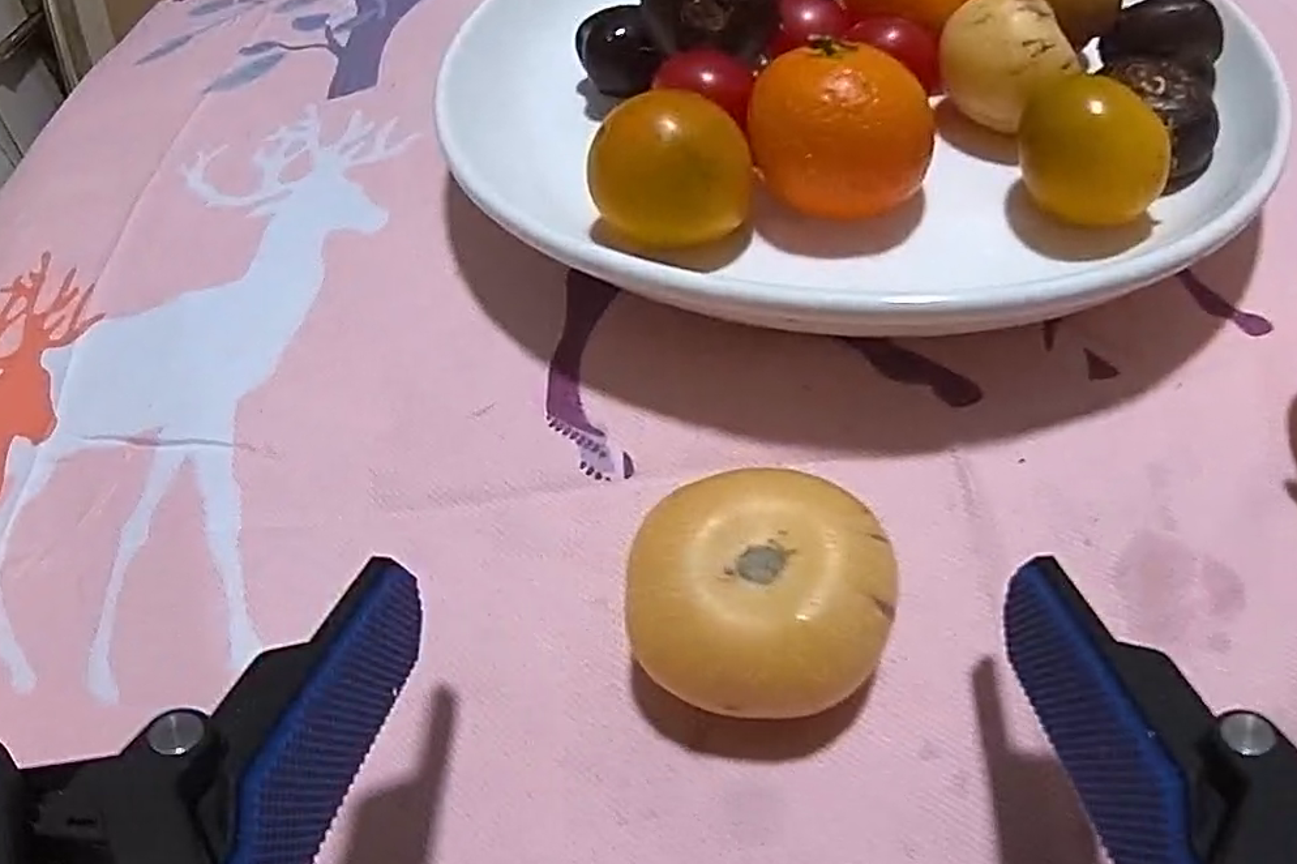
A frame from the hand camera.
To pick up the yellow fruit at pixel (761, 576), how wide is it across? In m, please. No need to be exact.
around 0.04m

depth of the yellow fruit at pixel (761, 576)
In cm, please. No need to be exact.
around 11cm

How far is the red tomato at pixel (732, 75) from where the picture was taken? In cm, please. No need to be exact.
around 20cm

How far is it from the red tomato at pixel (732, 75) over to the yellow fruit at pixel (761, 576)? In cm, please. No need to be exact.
around 14cm

